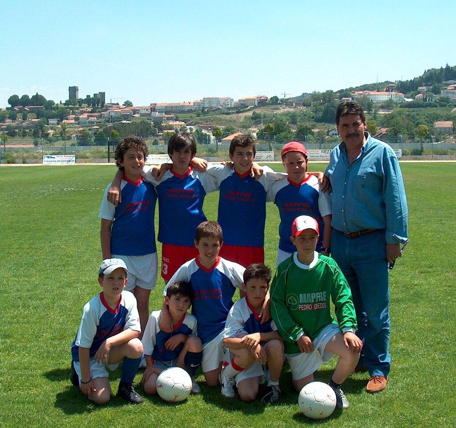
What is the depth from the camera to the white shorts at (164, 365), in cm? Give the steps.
Opposite edges: (153, 365), (176, 365)
Physical size across the view ≈ 19.6 cm
Size in pixels = 176 − 153 = 23 px
Focal length ≈ 520 px
Depth = focal length × physical size / size in pixels = 520 × 19.6 / 23 = 443.1 cm
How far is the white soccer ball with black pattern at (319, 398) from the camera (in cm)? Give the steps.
Opposite edges: (297, 400), (336, 400)
Physical size across the view ≈ 28.0 cm
Size in pixels = 336 − 297 = 39 px
Depth = focal length × physical size / size in pixels = 520 × 28.0 / 39 = 373.3 cm
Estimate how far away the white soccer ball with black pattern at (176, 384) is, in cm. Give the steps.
Opposite edges: (156, 384), (192, 384)
Physical size across the view ≈ 28.4 cm
Size in pixels = 192 − 156 = 36 px
Depth = focal length × physical size / size in pixels = 520 × 28.4 / 36 = 410.2 cm
